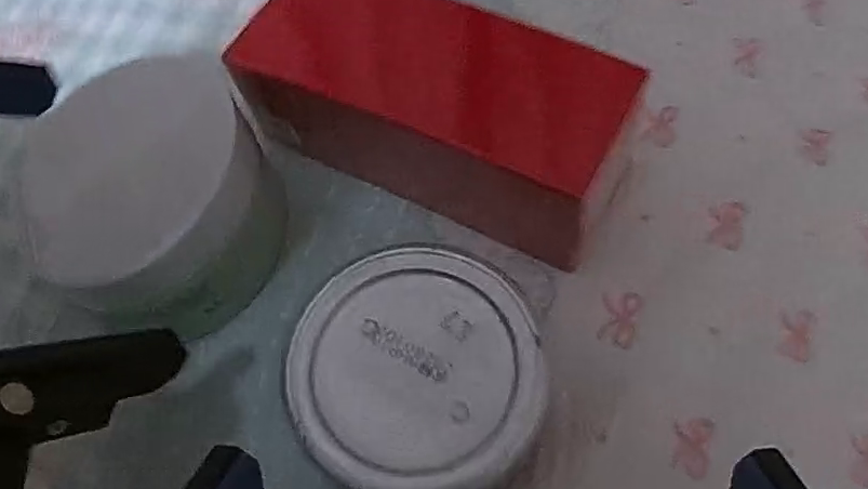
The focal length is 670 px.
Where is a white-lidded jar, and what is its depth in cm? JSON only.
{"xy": [415, 362], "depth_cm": 12.9}
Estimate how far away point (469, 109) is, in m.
0.149
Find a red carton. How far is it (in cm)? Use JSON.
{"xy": [499, 123], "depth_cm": 14.8}
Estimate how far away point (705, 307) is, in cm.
16.6
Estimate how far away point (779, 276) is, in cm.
16.8
